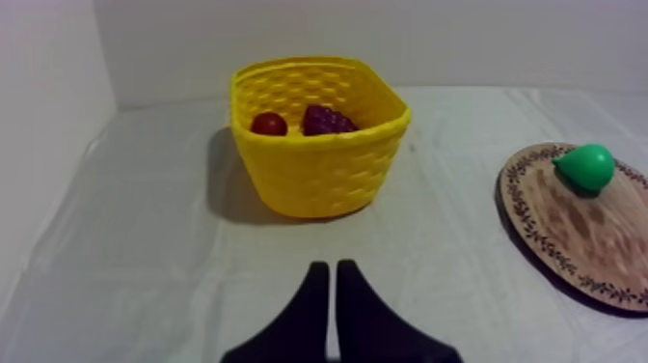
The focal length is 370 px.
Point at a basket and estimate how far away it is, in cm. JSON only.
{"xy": [317, 165], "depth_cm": 34.6}
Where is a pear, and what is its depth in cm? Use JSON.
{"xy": [585, 166], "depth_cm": 39.9}
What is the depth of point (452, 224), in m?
0.383
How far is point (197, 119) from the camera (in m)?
0.616
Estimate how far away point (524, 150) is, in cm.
47.3
